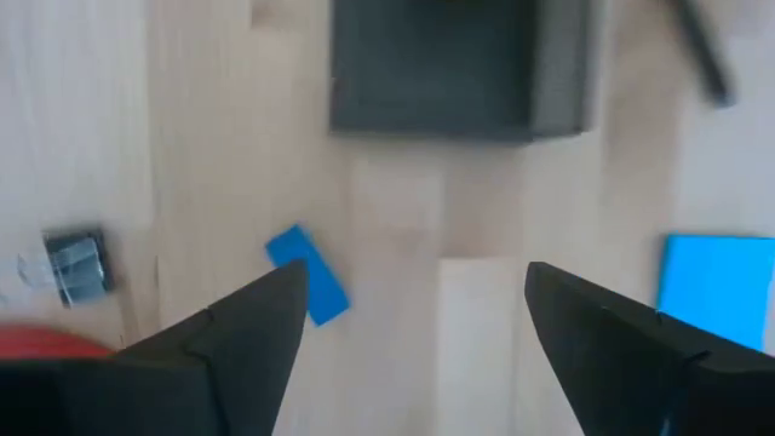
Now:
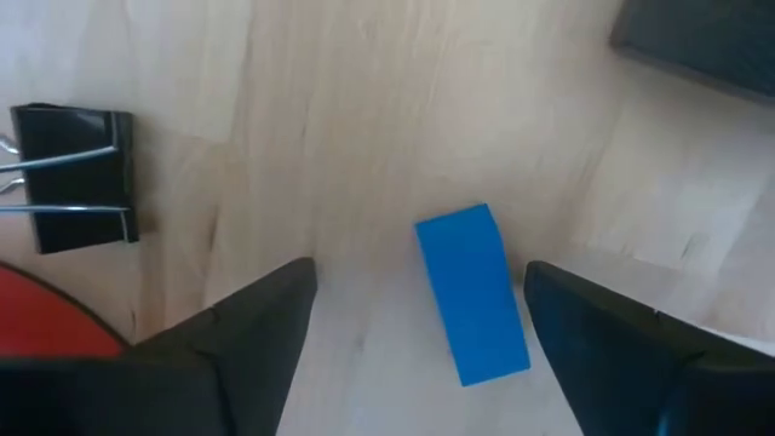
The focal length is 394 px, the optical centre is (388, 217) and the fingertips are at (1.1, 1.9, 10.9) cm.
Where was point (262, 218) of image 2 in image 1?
[181, 262]
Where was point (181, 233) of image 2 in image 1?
[138, 280]
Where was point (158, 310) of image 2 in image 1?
[134, 329]
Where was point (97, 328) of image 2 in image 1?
[102, 348]
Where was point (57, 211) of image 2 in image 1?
[71, 287]
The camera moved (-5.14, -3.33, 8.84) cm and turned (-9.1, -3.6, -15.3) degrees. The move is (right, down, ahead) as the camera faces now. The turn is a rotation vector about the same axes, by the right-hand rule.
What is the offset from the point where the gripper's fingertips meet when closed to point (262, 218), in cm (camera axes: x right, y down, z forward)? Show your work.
Same point in image 1: (181, 262)
Lens distortion: small
With the camera's turn undone = (181, 262) rotated by (9.1, 3.6, 15.3) degrees = (214, 148)
Disparity in y = 148 - 218 = -70 px
Pixels from centre = 148 - 217 = -69 px
Depth = (focal length * move down - pixels from centre * move ahead) / disparity = (394 * (-3.33) - (-69) * 8.84) / (-70) = (-1312.02 - (-609.96)) / (-70) = -702.06 / (-70) = 10.0 cm
Right of the camera = (x - centre x) * depth / focal length = (262 - 388) * 10.0 / 394 = -3.2 cm
Down from the camera = (y - centre y) * depth / focal length = (218 - 217) * 10.0 / 394 = 0.0 cm
From the fingertips = (right, down, depth) - fingertips = (-3.2, 0.0, 10.0) - (1.1, 1.9, 10.9) = (-4.3, -1.9, -0.9) cm
Between the fingers? no
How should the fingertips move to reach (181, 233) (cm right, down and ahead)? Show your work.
Same point in image 1: (138, 280)
Lens distortion: small
With the camera's turn undone = (138, 280) rotated by (9.1, 3.6, 15.3) degrees = (172, 154)
Disparity in y = 154 - 233 = -79 px
Pixels from centre = 154 - 217 = -63 px
Depth = (focal length * move down - pixels from centre * move ahead) / disparity = (394 * (-3.33) - (-63) * 8.84) / (-79) = (-1312.02 - (-556.92)) / (-79) = -755.1 / (-79) = 9.6 cm
Right of the camera = (x - centre x) * depth / focal length = (181 - 388) * 9.6 / 394 = -5.0 cm
Down from the camera = (y - centre y) * depth / focal length = (233 - 217) * 9.6 / 394 = 0.4 cm
From the fingertips = (right, down, depth) - fingertips = (-5.0, 0.4, 9.6) - (1.1, 1.9, 10.9) = (-6.1, -1.5, -1.3) cm
Between the fingers? no
